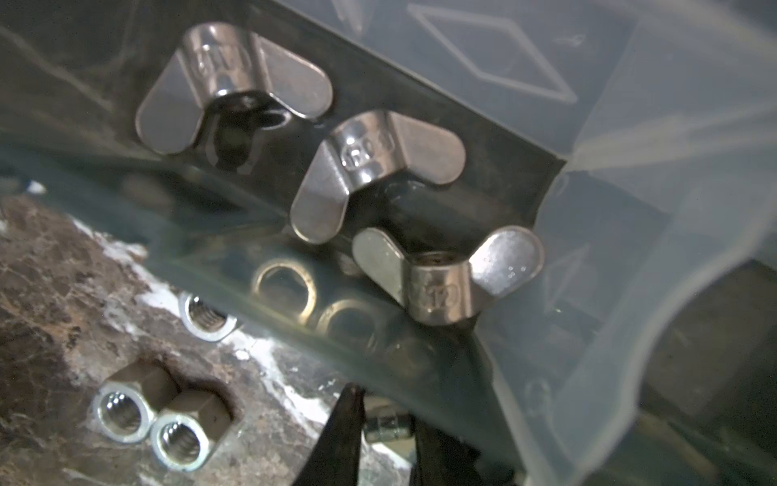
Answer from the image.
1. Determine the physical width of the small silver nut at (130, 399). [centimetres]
2.3 cm
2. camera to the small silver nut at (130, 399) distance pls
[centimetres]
10.7 cm
